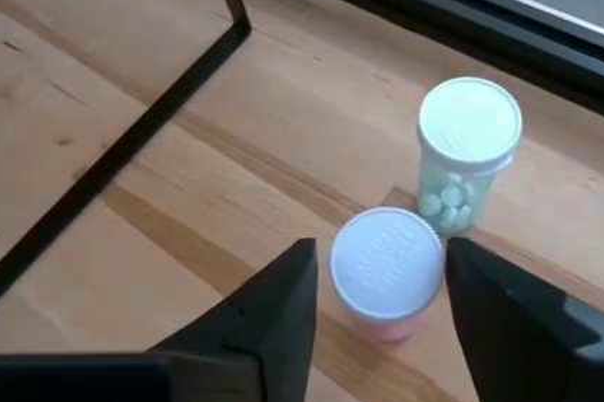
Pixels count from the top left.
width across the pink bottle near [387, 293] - 27 mm
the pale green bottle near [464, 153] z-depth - 114 mm
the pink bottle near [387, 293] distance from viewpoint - 106 mm
